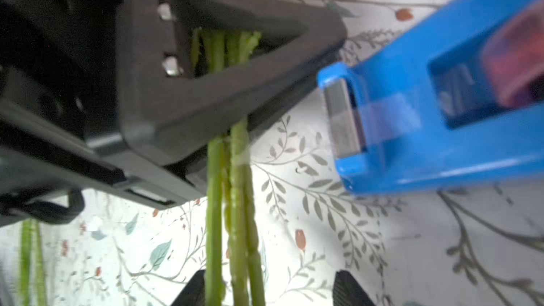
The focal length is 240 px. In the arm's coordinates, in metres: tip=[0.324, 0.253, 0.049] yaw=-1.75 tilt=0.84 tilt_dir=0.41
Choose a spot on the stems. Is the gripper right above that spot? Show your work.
Stems: at (239, 221)
Going straight down, the gripper lands at: (273, 285)
Offset right in the image: about -0.001 m
Offset up in the image: about 0.024 m
Image right, in the arm's axes = (cos(yaw), sin(yaw)) = (cos(-1.75), sin(-1.75)) = (-0.178, -0.984)
Image up, in the arm's axes = (-sin(yaw), cos(yaw)) = (0.984, -0.178)
Move = offset right * image right + offset up * image up = -0.001 * (-0.178, -0.984) + 0.024 * (0.984, -0.178) = (0.024, -0.003) m
Target = tip + move = (0.324, 0.253) + (0.024, -0.003) = (0.348, 0.250) m
Length of the move = sqrt(0.024^2 + (-0.003)^2) = 0.024 m
Lined up (within 0.02 m)? 0.024 >= 0.02, so no
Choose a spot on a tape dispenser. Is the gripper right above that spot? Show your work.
Tape dispenser: at (454, 153)
Going straight down, the gripper lands at: (273, 285)
Offset right in the image: about 0.062 m
Offset up in the image: about 0.044 m
Image right, in the arm's axes = (cos(yaw), sin(yaw)) = (cos(-1.75), sin(-1.75)) = (-0.178, -0.984)
Image up, in the arm's axes = (-sin(yaw), cos(yaw)) = (0.984, -0.178)
Move = offset right * image right + offset up * image up = 0.062 * (-0.178, -0.984) + 0.044 * (0.984, -0.178) = (0.032, -0.069) m
Target = tip + move = (0.324, 0.253) + (0.032, -0.069) = (0.356, 0.184) m
Length of the move = sqrt(0.032^2 + (-0.069)^2) = 0.076 m
Lined up (within 0.02 m)? 0.076 >= 0.02, so no
